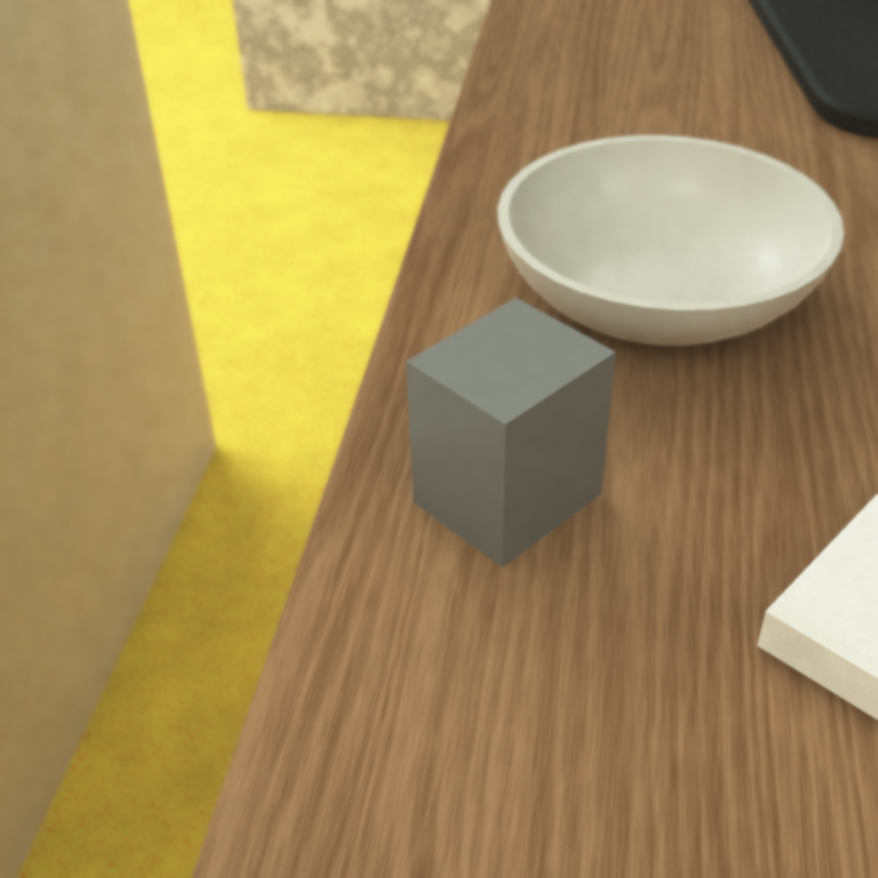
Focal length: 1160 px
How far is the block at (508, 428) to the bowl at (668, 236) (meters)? 0.151 m
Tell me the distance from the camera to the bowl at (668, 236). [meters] 0.364 m
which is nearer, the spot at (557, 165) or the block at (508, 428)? The block at (508, 428)
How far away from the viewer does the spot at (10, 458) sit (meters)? 0.820 m
